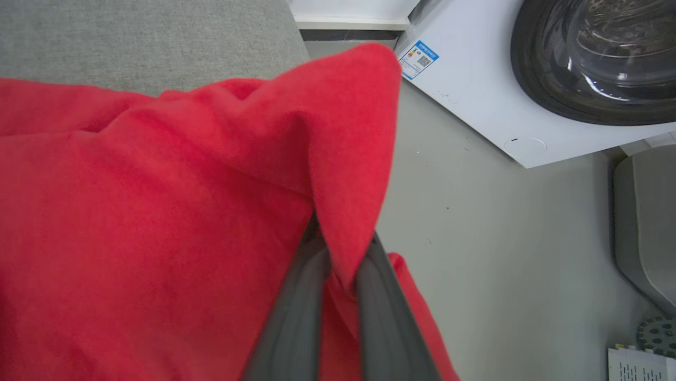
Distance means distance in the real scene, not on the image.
- How much distance lies between point column 621, row 85 and point column 499, row 19, point to point?
- 25.7cm
- Find the depth of point column 498, row 39.
- About 51.0cm.
- At what distance from the camera does point column 621, row 85 appear?
- Around 44.7cm.
- Point column 499, row 19: less than 30cm from camera? Answer yes or no.
- no
